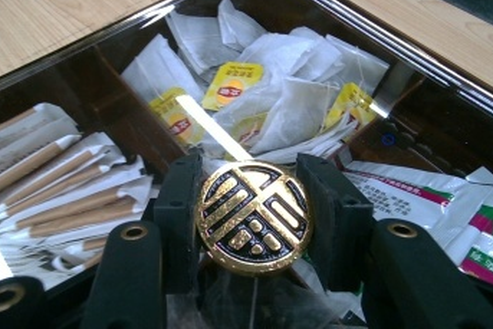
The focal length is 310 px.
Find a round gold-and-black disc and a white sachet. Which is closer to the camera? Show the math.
Round gold-and-black disc: at (253, 219), depth: about 7.6 cm
White sachet: at (242, 30), depth: about 19.3 cm
Comparison: 7.6 < 19.3
Answer: round gold-and-black disc
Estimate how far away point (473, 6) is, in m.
1.291
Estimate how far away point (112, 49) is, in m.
0.172
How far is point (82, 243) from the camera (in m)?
0.118
